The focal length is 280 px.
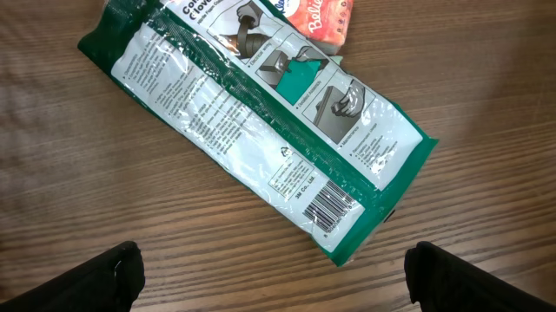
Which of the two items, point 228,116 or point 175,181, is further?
point 175,181

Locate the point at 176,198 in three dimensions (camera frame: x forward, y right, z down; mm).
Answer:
(247, -90, 36)

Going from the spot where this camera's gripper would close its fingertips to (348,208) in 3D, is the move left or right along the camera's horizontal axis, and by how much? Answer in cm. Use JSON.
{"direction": "right", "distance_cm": 5.9}

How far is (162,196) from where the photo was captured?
0.245 meters

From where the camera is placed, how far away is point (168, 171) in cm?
24.7

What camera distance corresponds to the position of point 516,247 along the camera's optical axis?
0.958 feet

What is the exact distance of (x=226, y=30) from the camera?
21.3cm

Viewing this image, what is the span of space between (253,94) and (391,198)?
0.472ft

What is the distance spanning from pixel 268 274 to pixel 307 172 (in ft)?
0.338

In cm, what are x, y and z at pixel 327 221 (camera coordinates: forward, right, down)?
(23.3, 4.0, 5.3)

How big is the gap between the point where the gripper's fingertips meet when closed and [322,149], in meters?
0.140

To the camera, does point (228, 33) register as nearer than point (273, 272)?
Yes

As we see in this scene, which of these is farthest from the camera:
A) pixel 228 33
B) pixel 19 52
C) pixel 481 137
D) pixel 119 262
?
pixel 481 137

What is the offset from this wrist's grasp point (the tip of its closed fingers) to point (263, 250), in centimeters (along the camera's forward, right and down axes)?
(16.0, -1.3, 5.2)

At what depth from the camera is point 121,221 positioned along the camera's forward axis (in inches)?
9.43

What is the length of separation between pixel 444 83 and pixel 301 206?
0.662 ft

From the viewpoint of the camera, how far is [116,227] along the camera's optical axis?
23.9 cm

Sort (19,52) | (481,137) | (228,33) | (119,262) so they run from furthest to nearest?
1. (481,137)
2. (19,52)
3. (228,33)
4. (119,262)

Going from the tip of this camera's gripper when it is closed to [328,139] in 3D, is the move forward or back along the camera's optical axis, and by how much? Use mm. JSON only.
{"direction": "forward", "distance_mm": 129}

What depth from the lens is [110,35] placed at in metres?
0.223

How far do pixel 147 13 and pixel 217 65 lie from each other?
0.221ft

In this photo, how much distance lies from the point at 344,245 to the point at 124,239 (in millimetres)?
187

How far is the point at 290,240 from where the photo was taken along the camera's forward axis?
25.9 cm

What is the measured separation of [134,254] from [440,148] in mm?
290

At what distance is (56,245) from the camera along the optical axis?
231mm

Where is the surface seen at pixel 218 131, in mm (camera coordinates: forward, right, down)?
(221, -47, -20)
